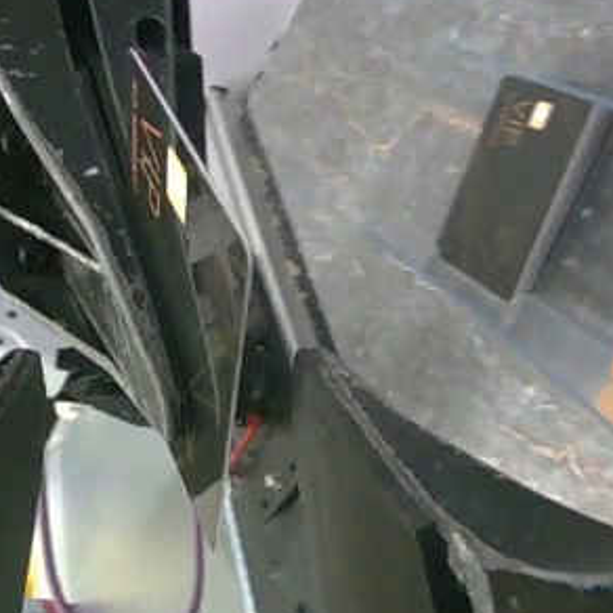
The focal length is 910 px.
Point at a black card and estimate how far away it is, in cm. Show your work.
Pixel: (536, 141)
Endpoints: (477, 281), (556, 91)
Span in pixels = sqrt((556 - 477)**2 + (281 - 91)**2) = 206 px
Real span ~ 8.5 cm
Distance from the camera = focal length * real span / span in pixels = 910 * 8.5 / 206 = 37.5 cm
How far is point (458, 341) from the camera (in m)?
0.451
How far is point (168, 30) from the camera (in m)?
0.194
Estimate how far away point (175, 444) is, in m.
0.177
